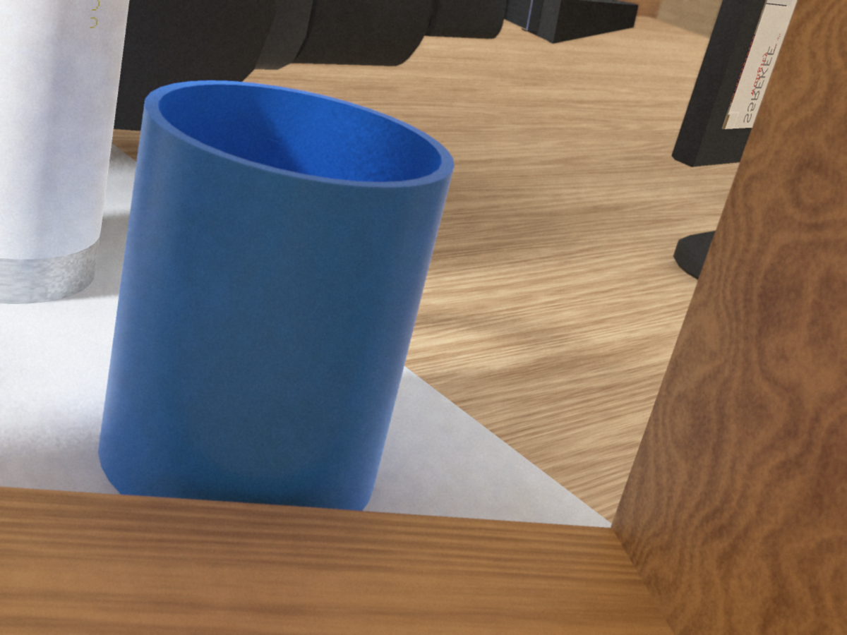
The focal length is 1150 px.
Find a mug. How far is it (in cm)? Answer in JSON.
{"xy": [267, 295], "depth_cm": 24.4}
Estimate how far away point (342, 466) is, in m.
0.27
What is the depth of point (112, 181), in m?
0.46
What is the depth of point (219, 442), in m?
0.26
